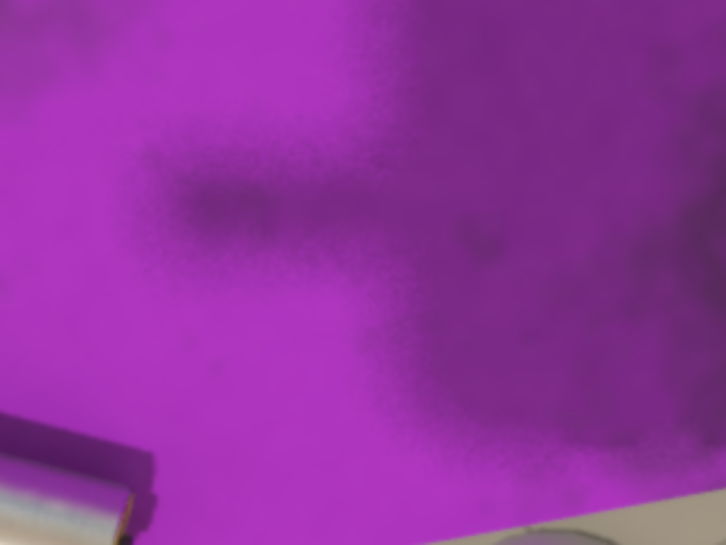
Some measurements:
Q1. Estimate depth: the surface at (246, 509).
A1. 15.4 centimetres

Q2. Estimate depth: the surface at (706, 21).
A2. 13.0 centimetres

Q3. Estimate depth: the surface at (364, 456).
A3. 15.1 centimetres

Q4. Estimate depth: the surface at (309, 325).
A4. 14.5 centimetres

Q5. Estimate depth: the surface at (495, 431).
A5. 14.9 centimetres

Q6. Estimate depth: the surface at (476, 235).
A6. 14.0 centimetres

